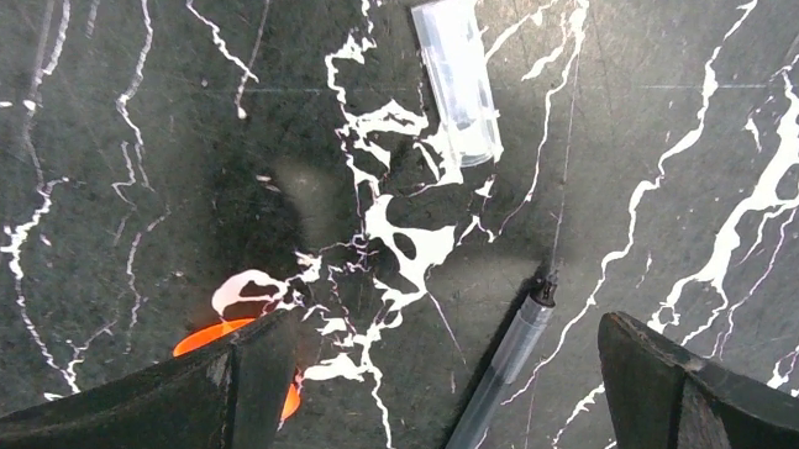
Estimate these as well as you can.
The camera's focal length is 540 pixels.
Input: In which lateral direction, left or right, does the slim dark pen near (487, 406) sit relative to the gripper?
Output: Right.
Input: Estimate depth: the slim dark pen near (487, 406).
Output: Approximately 18 centimeters.
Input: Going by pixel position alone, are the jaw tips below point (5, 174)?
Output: Yes.
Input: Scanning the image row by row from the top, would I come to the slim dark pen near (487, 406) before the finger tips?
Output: No.
